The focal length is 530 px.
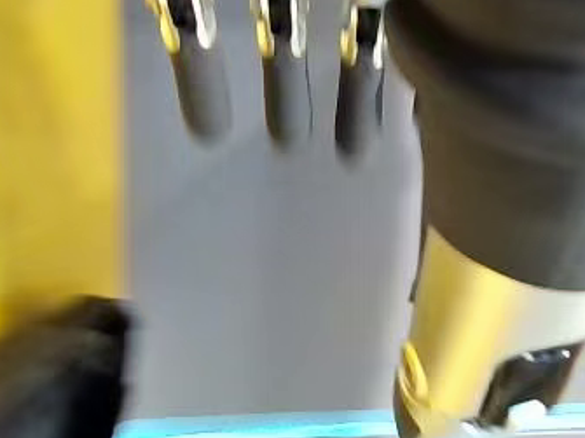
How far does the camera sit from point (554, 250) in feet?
0.221

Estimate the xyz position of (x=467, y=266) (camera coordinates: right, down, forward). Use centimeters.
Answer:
(2.6, 0.7, 7.6)

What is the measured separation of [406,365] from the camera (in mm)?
109

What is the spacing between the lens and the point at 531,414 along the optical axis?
0.099m

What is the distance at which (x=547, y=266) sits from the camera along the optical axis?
0.228 feet

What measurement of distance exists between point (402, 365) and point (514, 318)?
38 millimetres

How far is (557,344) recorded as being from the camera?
82 millimetres

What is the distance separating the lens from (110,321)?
19.5 centimetres

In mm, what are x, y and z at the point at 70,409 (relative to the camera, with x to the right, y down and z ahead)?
(-65, 56, 169)

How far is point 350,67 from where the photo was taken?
155 mm

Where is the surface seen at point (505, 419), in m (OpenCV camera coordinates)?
(0.041, 0.039, 0.101)

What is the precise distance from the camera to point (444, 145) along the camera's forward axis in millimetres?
65

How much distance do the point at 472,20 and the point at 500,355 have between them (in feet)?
0.186

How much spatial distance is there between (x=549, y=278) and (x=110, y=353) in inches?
5.80

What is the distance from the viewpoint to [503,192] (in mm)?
64

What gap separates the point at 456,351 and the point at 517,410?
21mm
